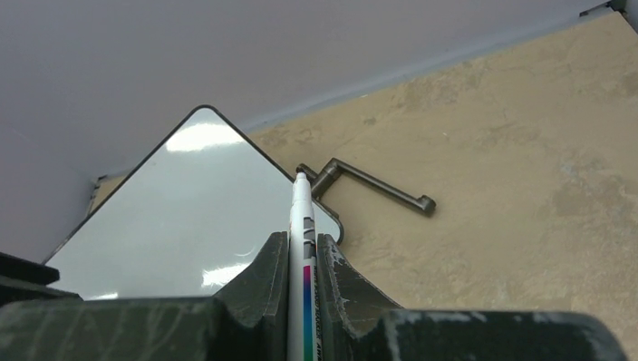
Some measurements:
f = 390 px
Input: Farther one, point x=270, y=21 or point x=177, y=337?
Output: Point x=270, y=21
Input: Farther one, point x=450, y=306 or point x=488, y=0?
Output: Point x=488, y=0
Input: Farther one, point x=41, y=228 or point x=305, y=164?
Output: Point x=41, y=228
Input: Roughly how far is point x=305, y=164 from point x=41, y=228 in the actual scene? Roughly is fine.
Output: 0.64 metres
